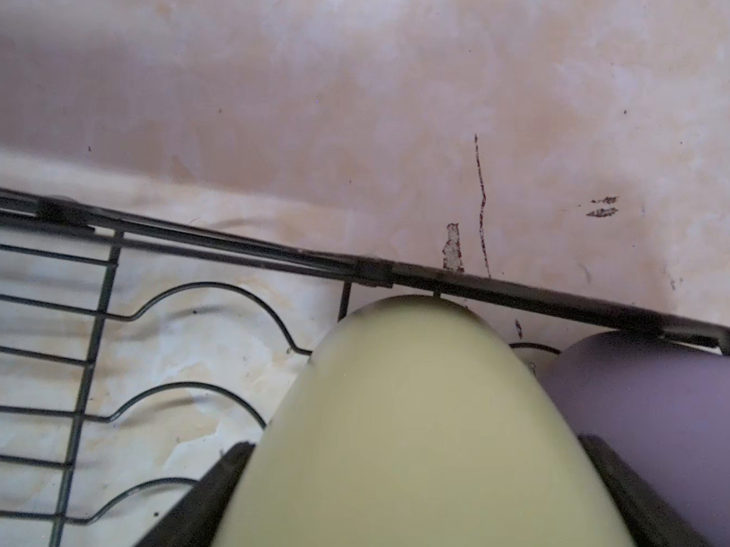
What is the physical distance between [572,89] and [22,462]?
11.26 inches

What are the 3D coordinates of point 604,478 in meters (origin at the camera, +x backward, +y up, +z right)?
(-0.078, -0.043, 0.054)

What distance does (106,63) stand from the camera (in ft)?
0.60

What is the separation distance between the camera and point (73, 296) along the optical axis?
172 mm

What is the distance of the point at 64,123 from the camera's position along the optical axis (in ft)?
0.60

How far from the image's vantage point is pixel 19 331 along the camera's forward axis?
17.4 cm

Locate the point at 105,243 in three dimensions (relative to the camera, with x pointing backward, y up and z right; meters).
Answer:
(-0.172, 0.012, -0.108)

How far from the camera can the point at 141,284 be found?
17.0cm

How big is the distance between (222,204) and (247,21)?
0.09m

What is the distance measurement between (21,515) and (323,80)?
0.21m

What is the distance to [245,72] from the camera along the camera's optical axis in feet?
0.59

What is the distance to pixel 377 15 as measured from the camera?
0.18m

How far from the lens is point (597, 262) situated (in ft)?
0.54

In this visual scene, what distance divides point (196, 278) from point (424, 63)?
140mm

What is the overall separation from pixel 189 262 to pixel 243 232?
2.4 centimetres

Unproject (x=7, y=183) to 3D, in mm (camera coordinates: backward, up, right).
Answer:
(-181, 37, -152)

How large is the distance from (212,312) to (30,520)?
10.6 cm

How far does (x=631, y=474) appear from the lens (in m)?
0.07
